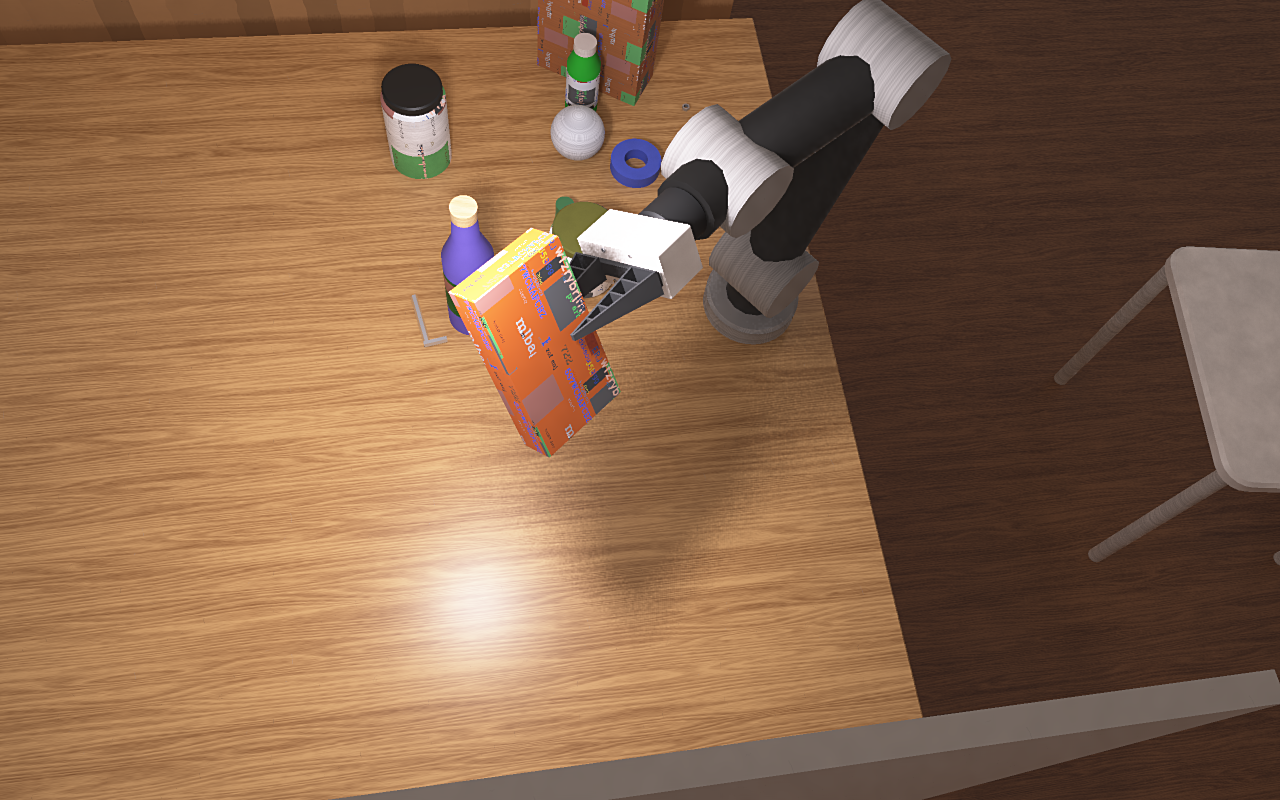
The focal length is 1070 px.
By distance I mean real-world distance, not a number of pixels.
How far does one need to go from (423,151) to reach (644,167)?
0.964 ft

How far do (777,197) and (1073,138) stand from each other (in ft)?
5.642

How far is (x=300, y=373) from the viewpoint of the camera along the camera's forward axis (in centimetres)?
129.2

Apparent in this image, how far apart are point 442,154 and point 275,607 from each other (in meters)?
0.611

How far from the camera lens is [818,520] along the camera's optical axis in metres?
1.275

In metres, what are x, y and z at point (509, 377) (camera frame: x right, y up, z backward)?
(-0.111, 0.019, -0.909)

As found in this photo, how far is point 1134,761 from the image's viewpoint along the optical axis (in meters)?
1.904

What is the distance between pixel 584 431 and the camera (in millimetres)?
1295

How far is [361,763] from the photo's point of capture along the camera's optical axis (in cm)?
111.1

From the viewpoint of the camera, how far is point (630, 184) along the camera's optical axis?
1.449m

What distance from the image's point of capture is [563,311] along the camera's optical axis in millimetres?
928

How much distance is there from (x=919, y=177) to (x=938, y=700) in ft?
3.806

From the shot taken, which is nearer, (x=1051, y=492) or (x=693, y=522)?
(x=693, y=522)

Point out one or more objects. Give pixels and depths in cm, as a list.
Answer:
- bottle (583, 72): 141.6 cm

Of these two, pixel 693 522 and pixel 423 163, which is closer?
pixel 693 522

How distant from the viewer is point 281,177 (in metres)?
1.408

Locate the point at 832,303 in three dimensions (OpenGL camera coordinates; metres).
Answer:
(0.405, 0.203, -2.253)

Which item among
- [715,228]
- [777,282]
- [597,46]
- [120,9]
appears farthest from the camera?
[120,9]
